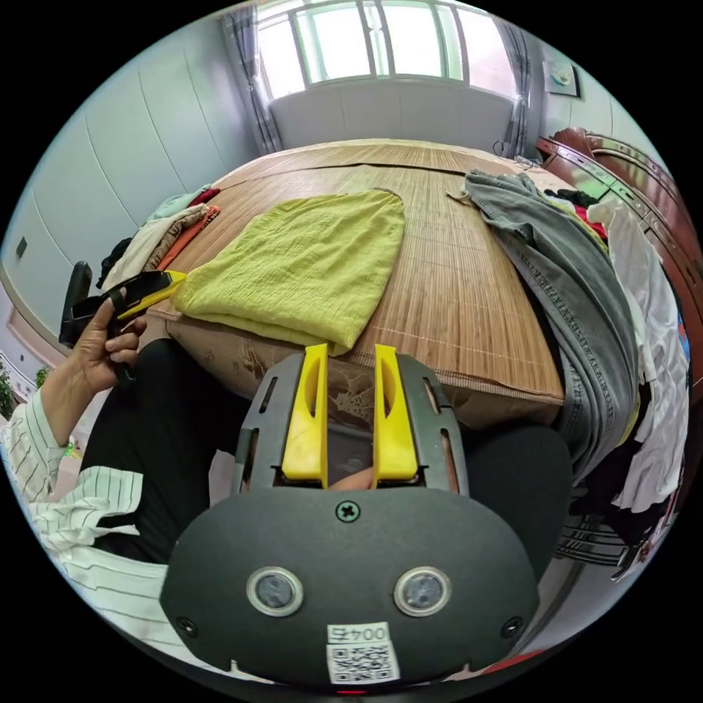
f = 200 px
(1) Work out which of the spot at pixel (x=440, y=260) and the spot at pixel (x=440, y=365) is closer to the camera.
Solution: the spot at pixel (x=440, y=365)
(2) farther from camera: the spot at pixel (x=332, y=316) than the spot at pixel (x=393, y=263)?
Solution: nope
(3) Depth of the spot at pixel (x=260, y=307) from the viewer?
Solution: ~8.2 inches
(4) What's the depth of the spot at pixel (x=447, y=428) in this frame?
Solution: ~2.8 inches
